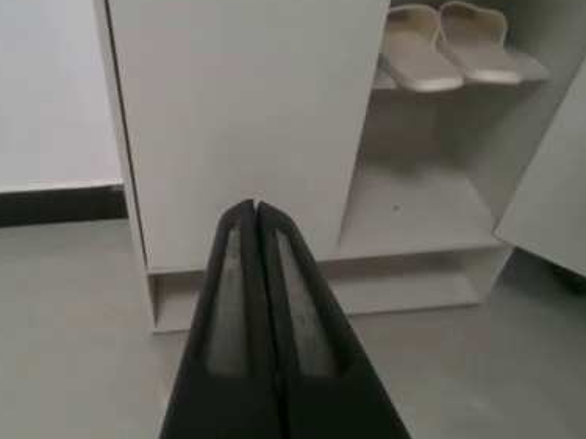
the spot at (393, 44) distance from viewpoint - 67.2 cm
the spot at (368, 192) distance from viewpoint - 82.6 cm
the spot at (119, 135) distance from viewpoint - 49.7 cm
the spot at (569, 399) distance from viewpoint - 78.6 cm
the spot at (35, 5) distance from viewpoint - 67.1 cm
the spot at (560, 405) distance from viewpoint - 77.7 cm
